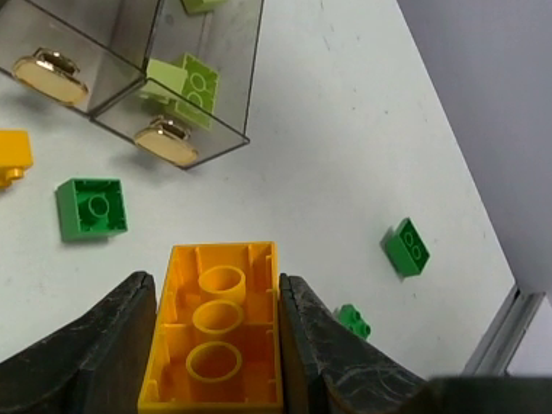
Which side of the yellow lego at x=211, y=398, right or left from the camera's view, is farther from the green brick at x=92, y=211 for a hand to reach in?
right
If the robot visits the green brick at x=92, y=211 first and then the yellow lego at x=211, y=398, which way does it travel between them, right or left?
right
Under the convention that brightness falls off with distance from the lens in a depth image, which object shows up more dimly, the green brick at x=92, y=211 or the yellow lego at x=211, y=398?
the green brick
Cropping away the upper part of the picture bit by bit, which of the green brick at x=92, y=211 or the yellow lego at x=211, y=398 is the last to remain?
the yellow lego
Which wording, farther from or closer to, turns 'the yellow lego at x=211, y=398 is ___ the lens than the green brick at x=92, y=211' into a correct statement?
closer to
